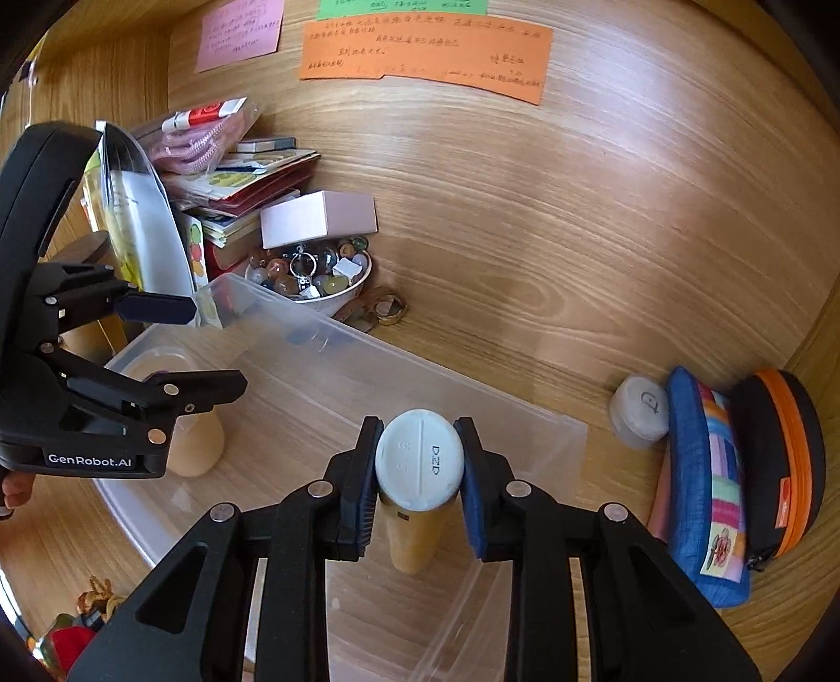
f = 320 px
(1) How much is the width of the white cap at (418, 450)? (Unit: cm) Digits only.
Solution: 2.5
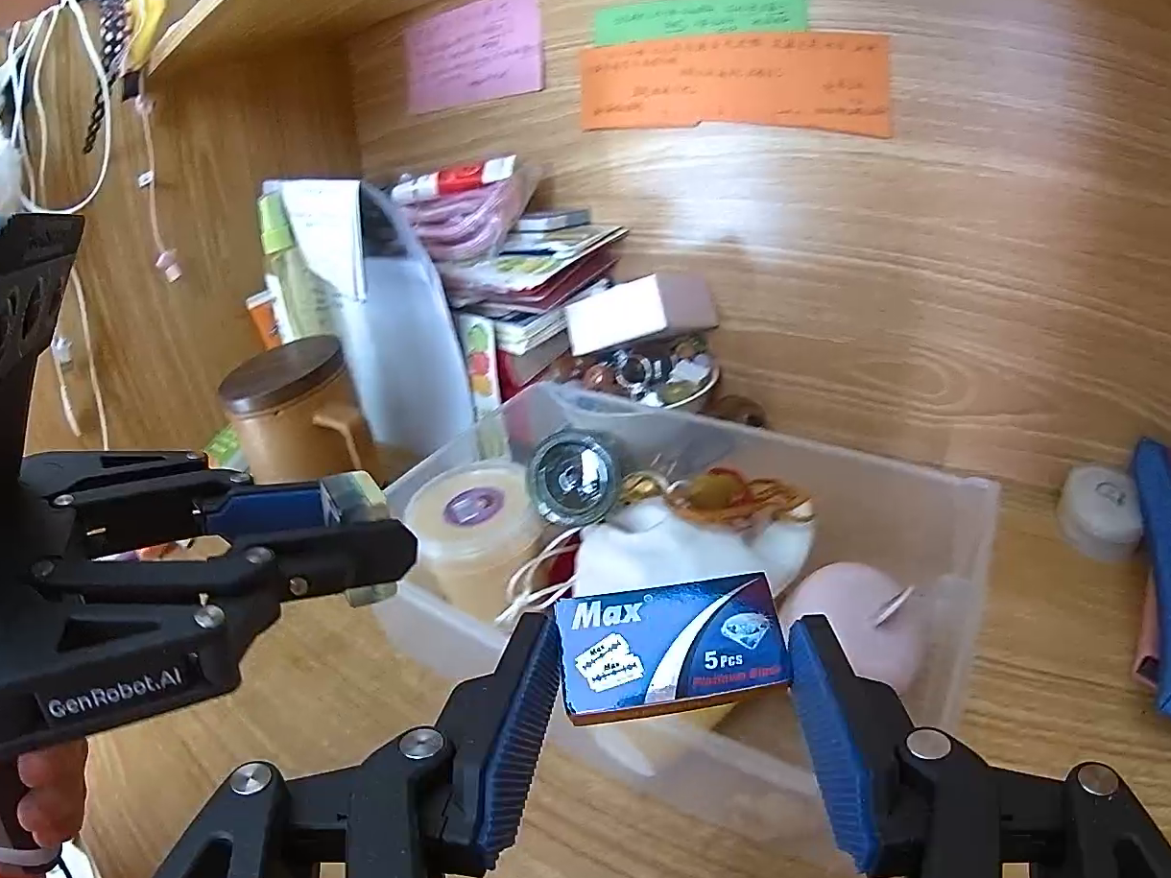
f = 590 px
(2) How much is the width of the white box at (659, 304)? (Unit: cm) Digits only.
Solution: 3.6
